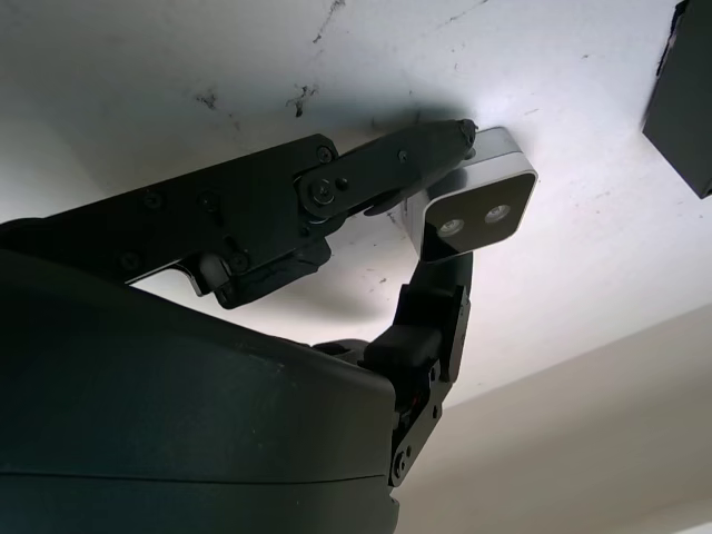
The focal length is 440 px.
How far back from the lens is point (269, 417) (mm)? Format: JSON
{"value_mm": 66}
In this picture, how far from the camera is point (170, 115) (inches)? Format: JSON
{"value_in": 4.4}
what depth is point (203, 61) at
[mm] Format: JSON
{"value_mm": 103}
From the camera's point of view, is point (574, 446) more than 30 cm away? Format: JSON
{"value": true}
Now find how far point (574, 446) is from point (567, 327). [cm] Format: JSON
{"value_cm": 32.9}
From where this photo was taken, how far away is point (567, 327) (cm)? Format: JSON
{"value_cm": 45.9}
